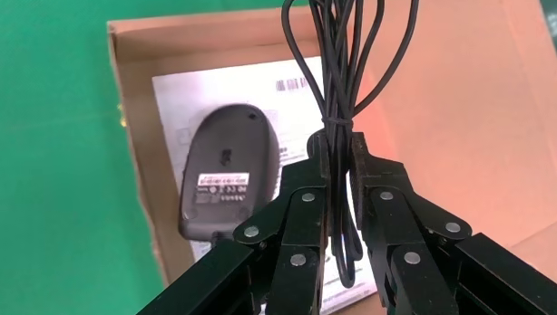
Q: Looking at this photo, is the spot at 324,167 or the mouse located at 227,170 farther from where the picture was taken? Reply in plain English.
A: Of the spot at 324,167 and the mouse located at 227,170, the more distant from the viewpoint is the mouse located at 227,170.
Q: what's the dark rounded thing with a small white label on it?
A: a computer mouse, upside down
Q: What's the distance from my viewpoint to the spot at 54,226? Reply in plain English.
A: By my estimate, the spot at 54,226 is 10.5 inches from the camera.
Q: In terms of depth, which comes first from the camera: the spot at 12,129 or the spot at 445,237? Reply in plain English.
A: From the camera's viewpoint, the closer of the spot at 12,129 and the spot at 445,237 is the spot at 445,237.
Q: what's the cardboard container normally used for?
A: It's for packing, storing or shipping things.
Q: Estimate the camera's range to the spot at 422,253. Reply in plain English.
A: Relative to the camera, the spot at 422,253 sits at a depth of 3.5 inches.
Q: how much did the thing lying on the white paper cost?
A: can't tell from the photo
